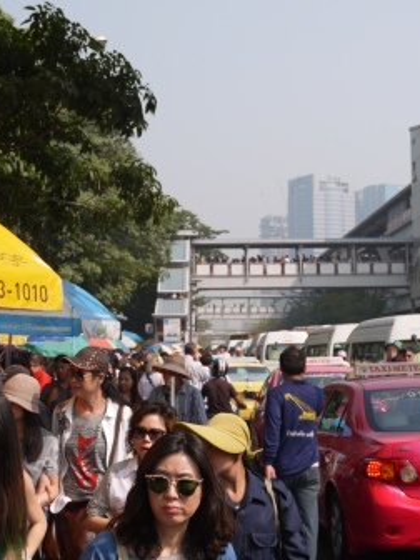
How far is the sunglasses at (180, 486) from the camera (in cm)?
268.7
